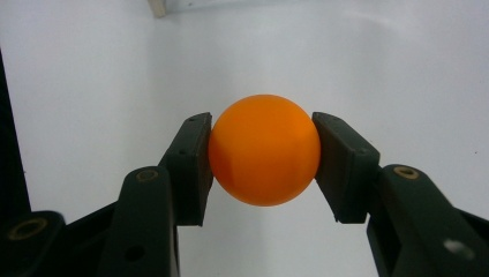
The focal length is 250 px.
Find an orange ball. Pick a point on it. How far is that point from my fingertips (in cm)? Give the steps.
Where the fingertips would meet: pixel (263, 153), depth ≈ 11.2 cm
Orange ball: pixel (263, 141), depth ≈ 8.2 cm
Ahead = object depth − fingertip depth = 8.2 − 11.2 = -3.0 cm
Right of the fingertips ≈ -0.2 cm
Down from the fingertips ≈ -0.6 cm
Total distance = √(ahead² + right² + down²) = √((-3.0)² + (-0.2)² + (-0.6)²) = 3.1 cm
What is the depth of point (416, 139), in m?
0.231
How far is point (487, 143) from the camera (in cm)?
22.8
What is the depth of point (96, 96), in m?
0.246
